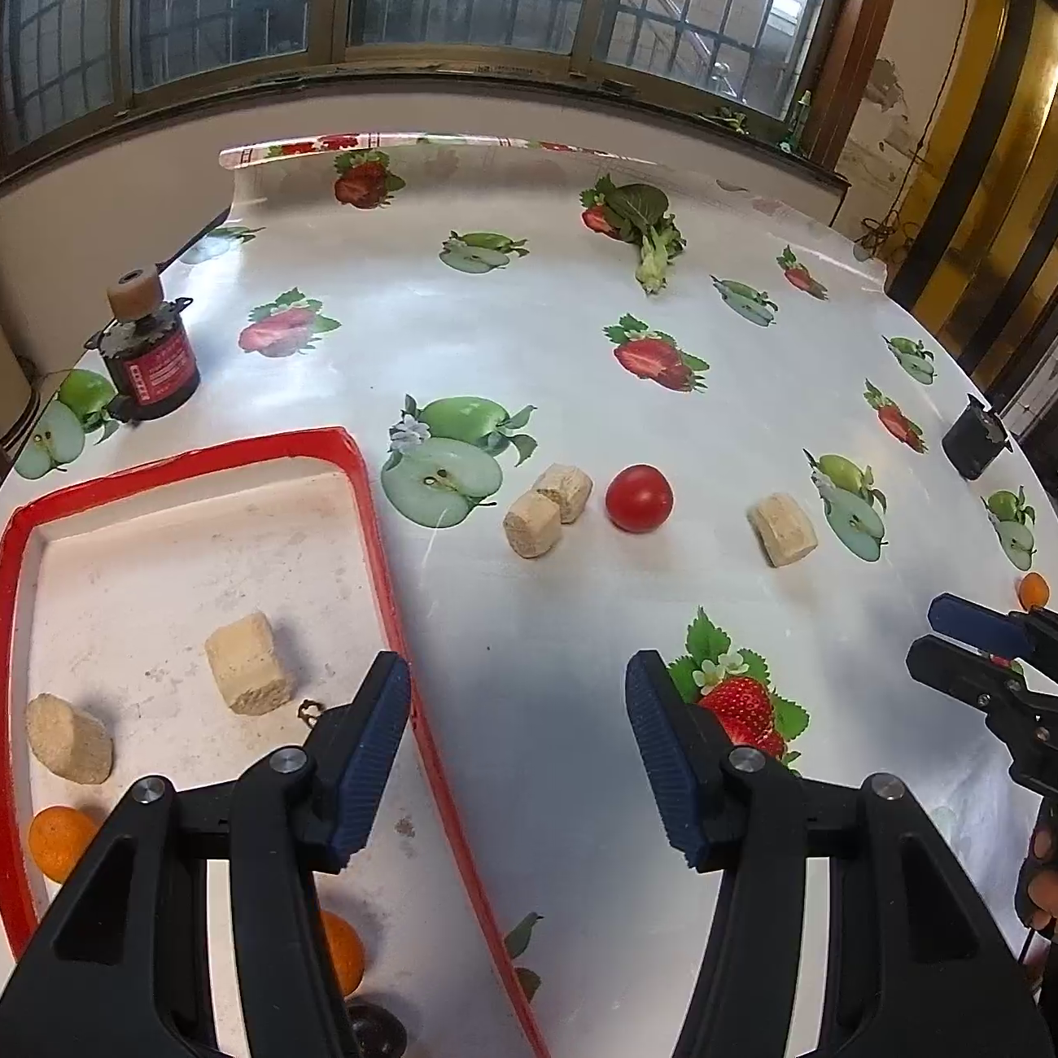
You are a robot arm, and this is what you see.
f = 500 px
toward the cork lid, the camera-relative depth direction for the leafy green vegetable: closer
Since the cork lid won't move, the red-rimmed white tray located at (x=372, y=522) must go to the left in the image to meet it.
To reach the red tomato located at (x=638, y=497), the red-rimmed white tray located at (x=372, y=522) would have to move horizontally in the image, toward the right.
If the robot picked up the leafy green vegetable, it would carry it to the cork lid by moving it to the left in the frame.
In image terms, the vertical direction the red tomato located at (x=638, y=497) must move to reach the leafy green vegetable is up.
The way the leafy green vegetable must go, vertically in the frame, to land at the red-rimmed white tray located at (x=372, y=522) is down.
